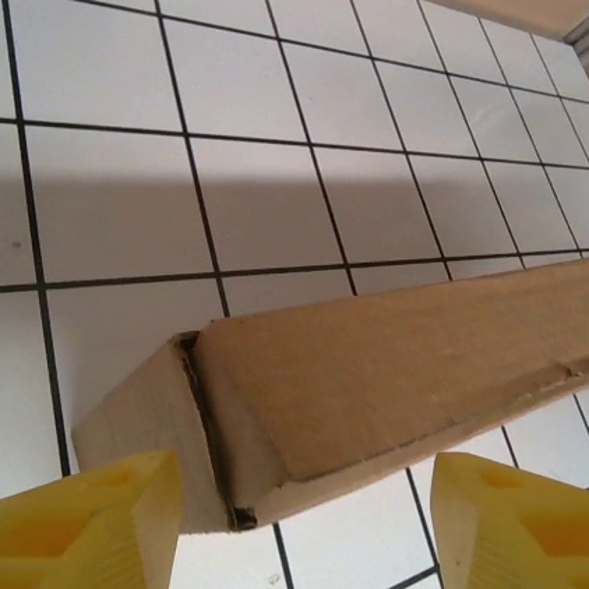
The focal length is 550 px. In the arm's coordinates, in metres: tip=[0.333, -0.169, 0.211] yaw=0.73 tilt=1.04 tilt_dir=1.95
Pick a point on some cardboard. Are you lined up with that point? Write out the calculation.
Cardboard: at (286, 409)
Going straight down, the gripper lands at: (75, 528)
Gap right in the picture ≈ 0.016 m
Gap up in the picture ≈ 0.021 m
Picture right, in the arm's axes = (cos(yaw), sin(yaw)) = (cos(0.73), sin(0.73)) = (0.745, 0.667)
Picture up, in the arm's axes = (-sin(yaw), cos(yaw)) = (-0.667, 0.745)
Move = gap right * picture right + gap up * picture up = 0.016 * (0.745, 0.667) + 0.021 * (-0.667, 0.745) = (-0.002, 0.026) m
New position = tip + move = (0.333, -0.169) + (-0.002, 0.026) = (0.331, -0.143) m
Distance to move = sqrt((-0.002)^2 + 0.026^2) = 0.026 m
Lined up (within 0.02 m)? 0.026 >= 0.02, so no
